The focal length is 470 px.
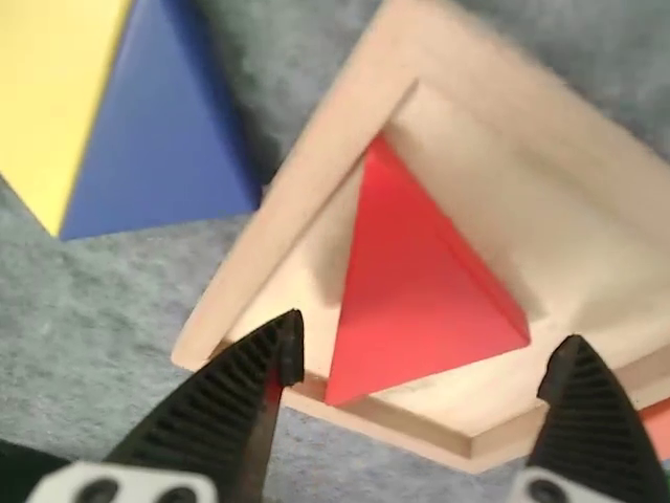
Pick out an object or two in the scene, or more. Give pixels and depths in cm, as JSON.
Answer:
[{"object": "yellow triangle", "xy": [52, 85], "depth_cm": 8.3}, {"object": "red triangle", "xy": [420, 282], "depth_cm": 10.7}, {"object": "blue triangle", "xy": [157, 136], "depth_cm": 9.0}, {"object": "square wooden tray", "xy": [304, 198], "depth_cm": 9.7}]

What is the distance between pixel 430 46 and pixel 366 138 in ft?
0.06

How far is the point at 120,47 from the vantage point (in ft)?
0.25

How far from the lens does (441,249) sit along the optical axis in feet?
0.33

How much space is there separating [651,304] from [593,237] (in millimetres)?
31

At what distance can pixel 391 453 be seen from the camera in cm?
19.7

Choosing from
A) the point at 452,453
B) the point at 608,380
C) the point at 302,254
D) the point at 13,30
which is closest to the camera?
the point at 13,30

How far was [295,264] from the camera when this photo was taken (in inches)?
4.83

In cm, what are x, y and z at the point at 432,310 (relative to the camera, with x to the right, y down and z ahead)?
(2.1, 1.4, 11.3)

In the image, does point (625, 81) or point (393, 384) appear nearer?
point (625, 81)

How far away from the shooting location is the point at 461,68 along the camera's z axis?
78mm

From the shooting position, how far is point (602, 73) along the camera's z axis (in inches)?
3.35

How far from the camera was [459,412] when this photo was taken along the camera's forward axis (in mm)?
167

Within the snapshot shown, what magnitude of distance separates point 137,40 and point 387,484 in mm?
208

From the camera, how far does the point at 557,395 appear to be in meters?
0.10

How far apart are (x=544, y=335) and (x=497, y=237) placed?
0.135 feet

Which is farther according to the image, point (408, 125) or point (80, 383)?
point (80, 383)

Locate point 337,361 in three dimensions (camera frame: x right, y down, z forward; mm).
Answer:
(-2, 31, 133)
